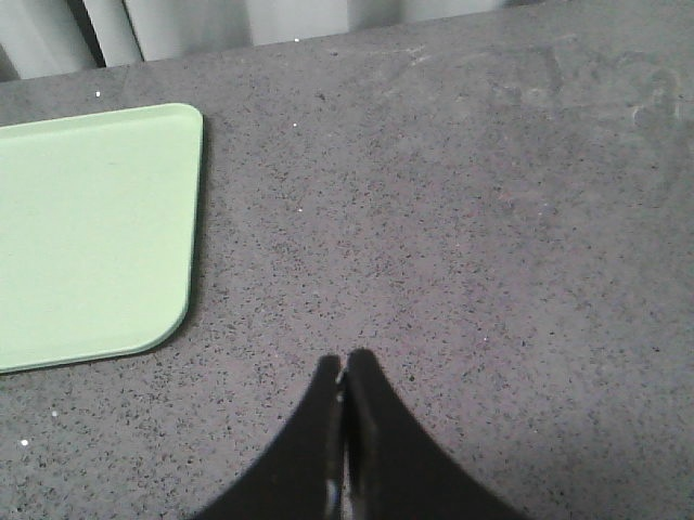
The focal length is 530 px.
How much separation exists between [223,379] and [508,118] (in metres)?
0.325

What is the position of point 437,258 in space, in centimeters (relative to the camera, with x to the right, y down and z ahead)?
(6.7, 0.8, 38.4)

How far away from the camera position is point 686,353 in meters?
0.322

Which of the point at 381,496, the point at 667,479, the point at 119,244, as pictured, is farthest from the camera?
the point at 119,244

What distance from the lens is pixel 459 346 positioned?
13.34 inches

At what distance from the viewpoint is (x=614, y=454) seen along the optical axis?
0.953ft

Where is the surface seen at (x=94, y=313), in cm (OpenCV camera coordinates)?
(-17.4, 4.6, 37.6)

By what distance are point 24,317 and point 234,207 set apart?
0.168 m

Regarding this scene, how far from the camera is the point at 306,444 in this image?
0.078 meters

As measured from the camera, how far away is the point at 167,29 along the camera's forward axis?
22.34 inches

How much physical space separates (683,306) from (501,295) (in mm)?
111

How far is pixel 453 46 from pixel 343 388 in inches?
20.64

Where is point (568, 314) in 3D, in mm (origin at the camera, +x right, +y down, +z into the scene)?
(145, 43, 346)

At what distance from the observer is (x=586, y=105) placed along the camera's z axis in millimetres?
473

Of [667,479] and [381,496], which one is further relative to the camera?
[667,479]

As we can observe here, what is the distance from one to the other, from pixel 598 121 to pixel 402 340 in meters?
0.270

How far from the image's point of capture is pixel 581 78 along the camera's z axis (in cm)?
49.8

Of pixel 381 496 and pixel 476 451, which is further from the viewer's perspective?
pixel 476 451

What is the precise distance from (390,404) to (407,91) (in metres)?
0.460

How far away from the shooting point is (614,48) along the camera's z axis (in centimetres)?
52.3

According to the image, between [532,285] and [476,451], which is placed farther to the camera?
[532,285]

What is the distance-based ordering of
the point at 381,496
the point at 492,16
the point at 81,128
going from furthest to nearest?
1. the point at 492,16
2. the point at 81,128
3. the point at 381,496

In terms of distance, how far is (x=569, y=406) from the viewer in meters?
0.309
